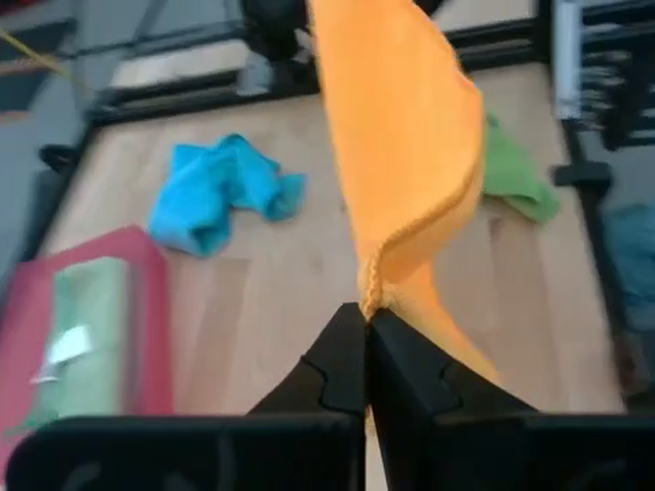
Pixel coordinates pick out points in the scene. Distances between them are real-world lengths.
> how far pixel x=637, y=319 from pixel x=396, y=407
roughly 42.5 centimeters
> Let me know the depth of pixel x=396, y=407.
Somewhere near 7.5 centimeters.
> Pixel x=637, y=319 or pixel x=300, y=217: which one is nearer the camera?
Pixel x=637, y=319 is closer.
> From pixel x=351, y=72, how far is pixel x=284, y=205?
Looks like 44.2 centimeters.
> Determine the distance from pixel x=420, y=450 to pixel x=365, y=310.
Somewhere around 4.1 centimeters.
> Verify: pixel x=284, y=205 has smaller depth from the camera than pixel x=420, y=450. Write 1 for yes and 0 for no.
0
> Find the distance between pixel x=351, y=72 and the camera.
It's about 12.5 centimeters away.
